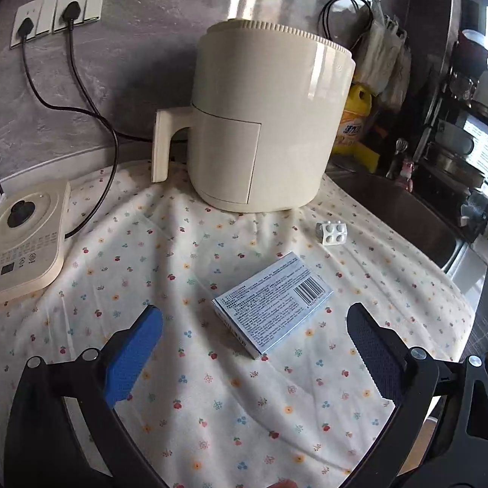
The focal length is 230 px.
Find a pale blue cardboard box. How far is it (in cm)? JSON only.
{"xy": [273, 301], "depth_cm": 20.4}
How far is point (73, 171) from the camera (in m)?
0.327
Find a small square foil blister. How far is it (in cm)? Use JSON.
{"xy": [332, 232], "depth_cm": 30.7}
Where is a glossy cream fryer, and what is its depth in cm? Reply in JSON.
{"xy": [264, 116], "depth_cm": 22.9}
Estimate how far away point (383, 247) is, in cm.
31.8
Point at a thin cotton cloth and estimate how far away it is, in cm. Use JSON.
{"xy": [215, 395], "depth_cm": 15.4}
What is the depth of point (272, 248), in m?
0.287
